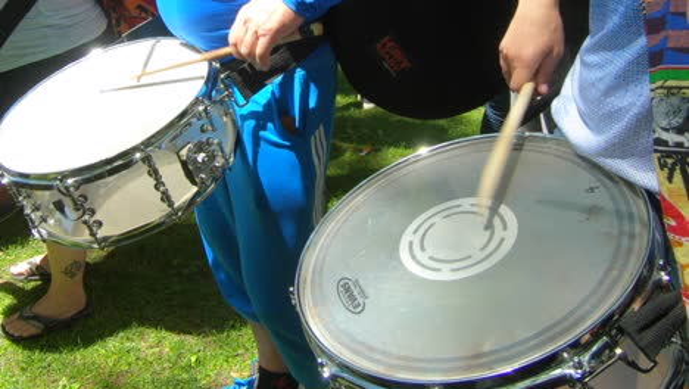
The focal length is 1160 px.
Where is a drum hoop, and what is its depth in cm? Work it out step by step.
Location: (510, 369)
Opposite edges: (295, 280), (648, 271)
Span in pixels = √((648 − 295)² + (280 − 271)²) = 353 px
Physical span ≈ 39.7 cm
Distance from the camera = focal length × physical span / span in pixels = 1160 × 39.7 / 353 = 130.5 cm
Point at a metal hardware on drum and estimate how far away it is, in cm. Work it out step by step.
Location: (158, 180)
Opposite edges: (142, 149), (177, 215)
Span in pixels = √((177 − 142)² + (215 − 149)²) = 75 px
Physical span ≈ 10.5 cm
Distance from the camera = focal length × physical span / span in pixels = 1160 × 10.5 / 75 = 162.4 cm
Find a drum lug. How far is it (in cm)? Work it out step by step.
Location: (78, 208)
Opposite edges: (58, 179), (102, 246)
Span in pixels = √((102 − 58)² + (246 − 179)²) = 80 px
Physical span ≈ 11.6 cm
Distance from the camera = focal length × physical span / span in pixels = 1160 × 11.6 / 80 = 168.2 cm
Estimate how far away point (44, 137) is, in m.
1.750
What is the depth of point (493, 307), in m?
1.371
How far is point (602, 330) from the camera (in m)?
1.301
